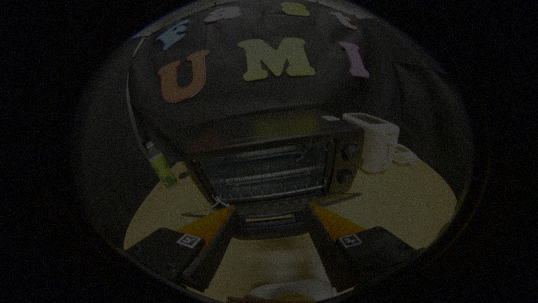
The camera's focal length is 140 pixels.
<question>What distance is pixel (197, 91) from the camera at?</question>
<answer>Roughly 499 mm.</answer>
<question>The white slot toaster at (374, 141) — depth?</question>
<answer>Roughly 290 mm.</answer>
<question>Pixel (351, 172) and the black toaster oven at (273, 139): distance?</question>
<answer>Roughly 181 mm.</answer>
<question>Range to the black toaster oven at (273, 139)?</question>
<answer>Roughly 202 mm.</answer>
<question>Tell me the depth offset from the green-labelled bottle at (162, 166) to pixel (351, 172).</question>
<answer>Roughly -111 mm.</answer>
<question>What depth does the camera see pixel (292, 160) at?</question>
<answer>Roughly 424 mm.</answer>
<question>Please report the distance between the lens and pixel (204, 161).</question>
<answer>Roughly 243 mm.</answer>
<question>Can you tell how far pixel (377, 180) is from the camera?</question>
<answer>Roughly 324 mm.</answer>
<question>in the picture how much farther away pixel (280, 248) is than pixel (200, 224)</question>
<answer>Roughly 107 mm.</answer>
